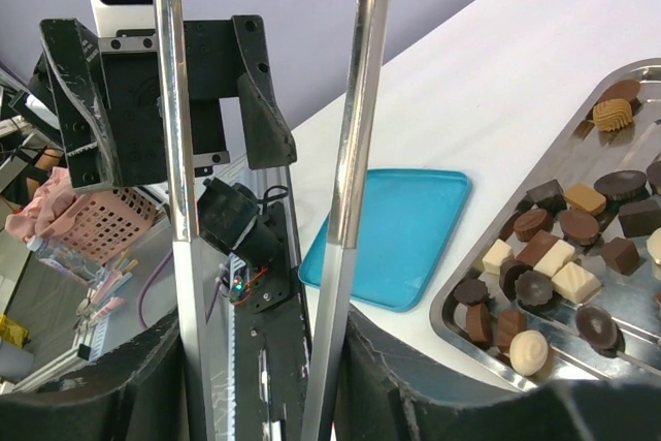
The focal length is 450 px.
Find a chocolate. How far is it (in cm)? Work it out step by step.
Pixel: (641, 219)
Opposite edges: (637, 202), (644, 235)
Apparent span = sqrt((644 - 637)^2 + (235 - 202)^2) = 34 px
Physical span ≈ 2.8 cm
Depth = focal length * physical span / apparent span = 450 * 2.8 / 34 = 37.1 cm
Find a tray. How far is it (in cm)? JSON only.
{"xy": [587, 154], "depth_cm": 43.6}
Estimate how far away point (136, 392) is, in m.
0.068
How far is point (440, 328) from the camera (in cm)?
42.9
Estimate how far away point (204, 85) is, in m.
0.297
